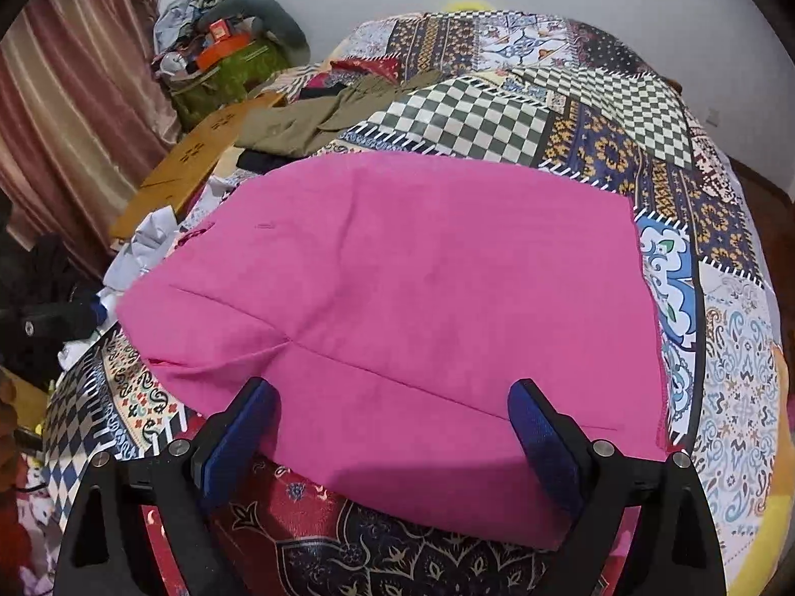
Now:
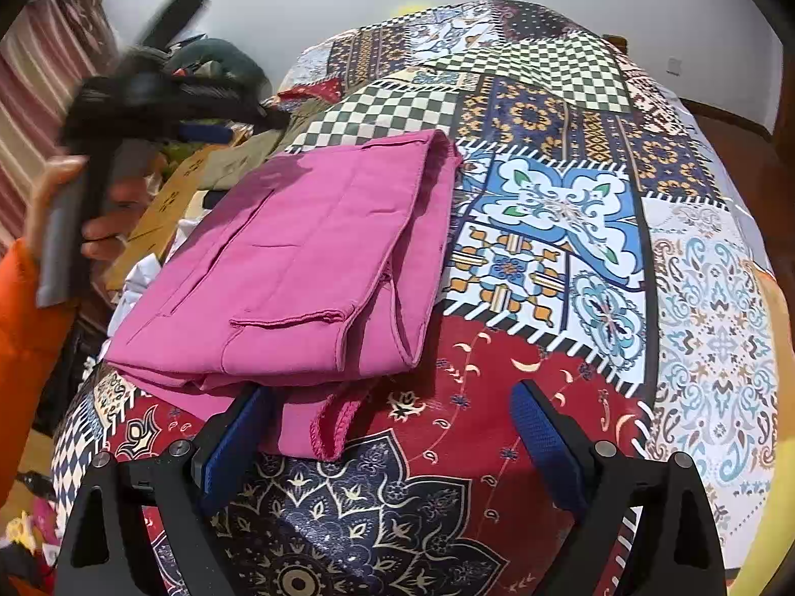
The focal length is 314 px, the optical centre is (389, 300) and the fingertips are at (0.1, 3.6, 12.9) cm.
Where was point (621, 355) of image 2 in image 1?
[674, 407]
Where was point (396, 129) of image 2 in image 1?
[485, 134]
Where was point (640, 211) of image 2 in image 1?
[696, 274]
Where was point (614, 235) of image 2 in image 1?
[674, 293]
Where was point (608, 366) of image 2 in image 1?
[664, 416]
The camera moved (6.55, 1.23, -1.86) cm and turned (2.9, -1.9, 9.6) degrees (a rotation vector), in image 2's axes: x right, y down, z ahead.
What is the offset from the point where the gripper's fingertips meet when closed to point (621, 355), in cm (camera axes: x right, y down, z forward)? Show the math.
Same point in image 1: (674, 407)
Lens distortion: too large to triangulate
Estimated depth ≈ 13.7 cm
Right of the camera ≈ 12.9 cm
Down from the camera ≈ 3.1 cm
From the fingertips = (right, down, depth) - fingertips = (12.9, 3.1, 13.7) - (0.1, 3.6, 12.9) = (12.8, -0.5, 0.8) cm
Between the fingers? no
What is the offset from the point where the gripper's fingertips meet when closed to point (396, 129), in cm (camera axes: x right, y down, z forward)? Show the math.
Same point in image 1: (485, 134)
Lens distortion: too large to triangulate
Estimated depth ≈ 28.0 cm
Right of the camera ≈ 0.8 cm
Down from the camera ≈ -17.0 cm
From the fingertips = (right, down, depth) - fingertips = (0.8, -17.0, 28.0) - (0.1, 3.6, 12.9) = (0.7, -20.6, 15.1) cm
Between the fingers? no
